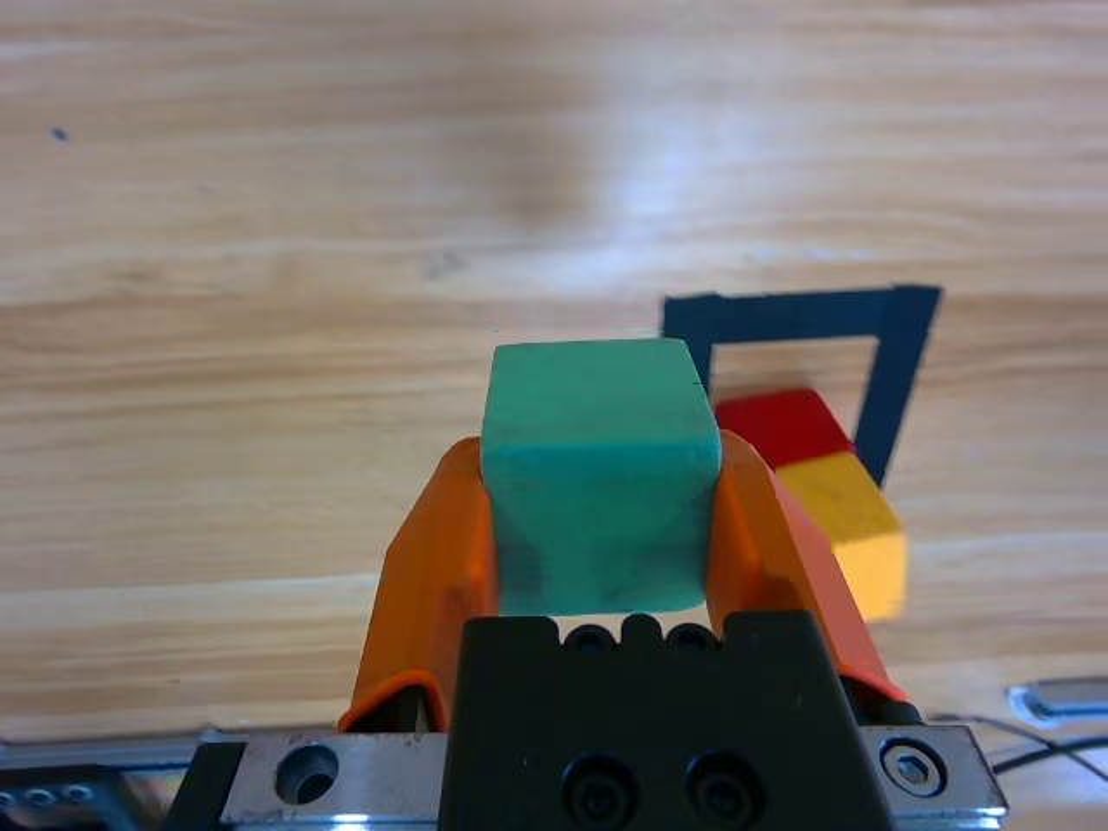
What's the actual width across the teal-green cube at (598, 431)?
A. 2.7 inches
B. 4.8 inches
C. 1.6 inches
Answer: C
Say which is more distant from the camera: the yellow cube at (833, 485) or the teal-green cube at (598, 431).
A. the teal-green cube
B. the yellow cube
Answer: B
